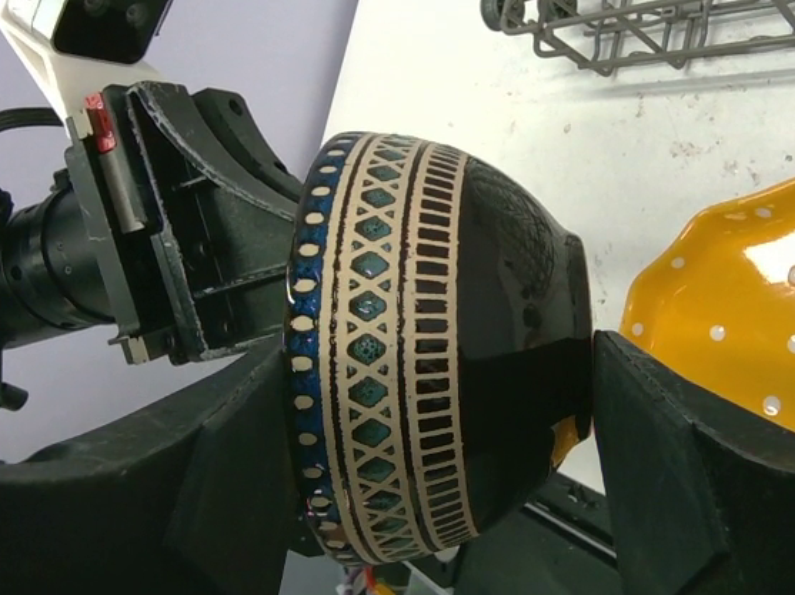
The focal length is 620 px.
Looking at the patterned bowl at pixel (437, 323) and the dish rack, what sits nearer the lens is the patterned bowl.
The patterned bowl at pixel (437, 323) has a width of 6.5 cm.
